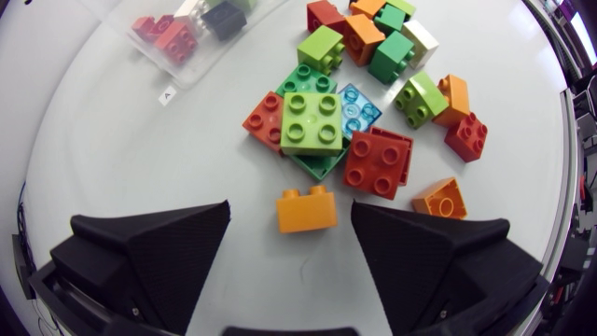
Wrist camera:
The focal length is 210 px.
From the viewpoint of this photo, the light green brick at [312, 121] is 10.8 cm away.
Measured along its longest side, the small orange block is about 3.2 cm.
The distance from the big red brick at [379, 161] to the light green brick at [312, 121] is 4.1 cm.
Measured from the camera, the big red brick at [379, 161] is 10.4 cm away.
